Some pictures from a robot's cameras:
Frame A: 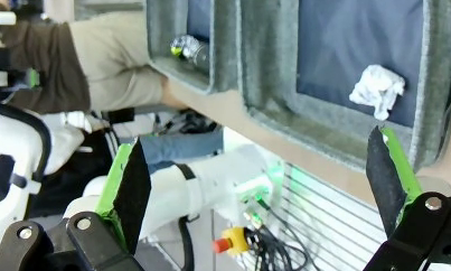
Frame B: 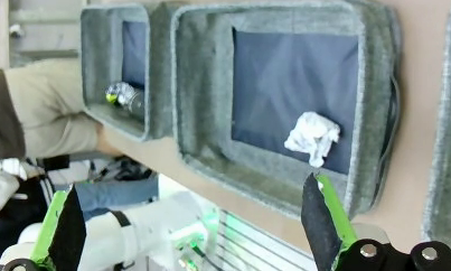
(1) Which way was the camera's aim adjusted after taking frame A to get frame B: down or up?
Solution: up
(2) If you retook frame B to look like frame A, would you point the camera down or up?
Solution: down
